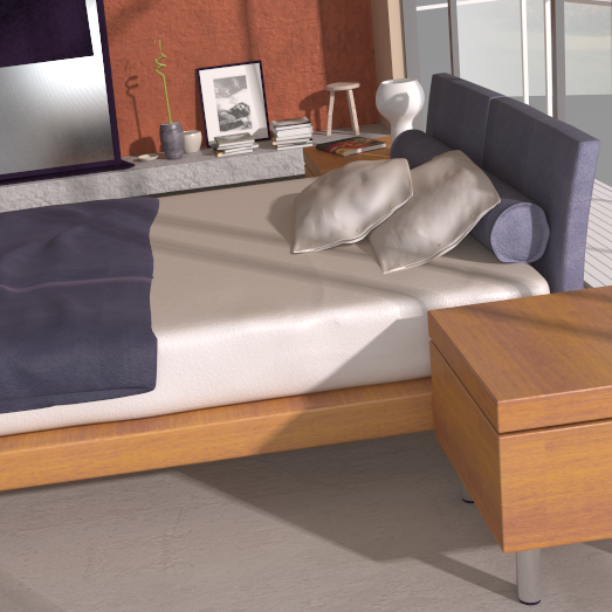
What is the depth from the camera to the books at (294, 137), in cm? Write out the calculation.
Opposite edges: (272, 139), (312, 133)
Actual span parallel to the image plane ~ 27.3 cm
Apparent span = sqrt((312 - 272)**2 + (139 - 133)**2) = 40 px
Focal length ~ 1040 px
Depth = focal length * actual span / apparent span = 1040 * 27.3 / 40 = 709.8 cm
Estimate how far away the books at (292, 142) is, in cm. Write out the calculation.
Opposite edges: (273, 144), (312, 141)
Actual span parallel to the image plane ~ 26.7 cm
Apparent span = sqrt((312 - 273)**2 + (144 - 141)**2) = 39 px
Depth = focal length * actual span / apparent span = 1040 * 26.7 / 39 = 712.0 cm
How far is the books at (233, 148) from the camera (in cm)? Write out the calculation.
Opposite edges: (215, 151), (258, 145)
Actual span parallel to the image plane ~ 30.0 cm
Apparent span = sqrt((258 - 215)**2 + (151 - 145)**2) = 43 px
Depth = focal length * actual span / apparent span = 1040 * 30.0 / 43 = 725.6 cm
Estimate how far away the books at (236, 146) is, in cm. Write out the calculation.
Opposite edges: (216, 148), (257, 145)
Actual span parallel to the image plane ~ 28.1 cm
Apparent span = sqrt((257 - 216)**2 + (148 - 145)**2) = 41 px
Depth = focal length * actual span / apparent span = 1040 * 28.1 / 41 = 712.8 cm
